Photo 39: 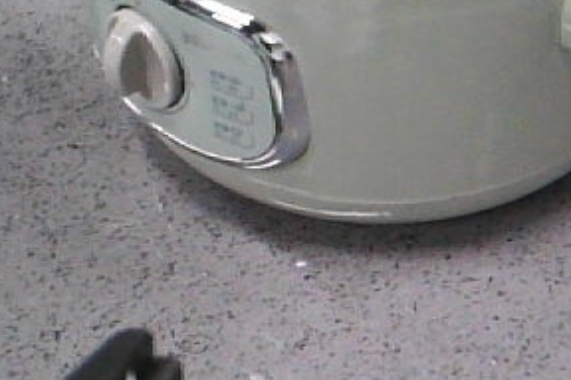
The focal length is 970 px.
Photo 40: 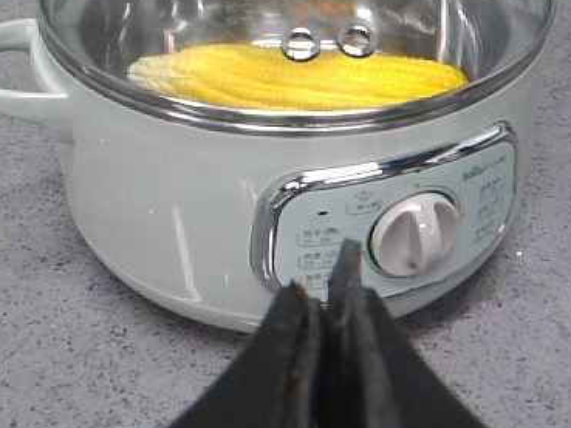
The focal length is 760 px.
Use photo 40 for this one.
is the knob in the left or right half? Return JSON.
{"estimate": "right"}

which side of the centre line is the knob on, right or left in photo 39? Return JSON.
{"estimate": "left"}

